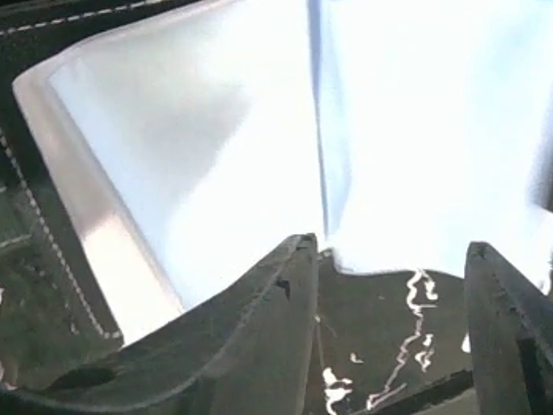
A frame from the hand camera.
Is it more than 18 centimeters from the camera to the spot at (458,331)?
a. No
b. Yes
b
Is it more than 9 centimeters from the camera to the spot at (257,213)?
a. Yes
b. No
a
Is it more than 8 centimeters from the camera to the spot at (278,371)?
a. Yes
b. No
a
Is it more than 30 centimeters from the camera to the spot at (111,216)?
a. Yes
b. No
b
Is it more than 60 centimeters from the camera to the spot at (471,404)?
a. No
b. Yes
a
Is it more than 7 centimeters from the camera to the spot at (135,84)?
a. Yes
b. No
a
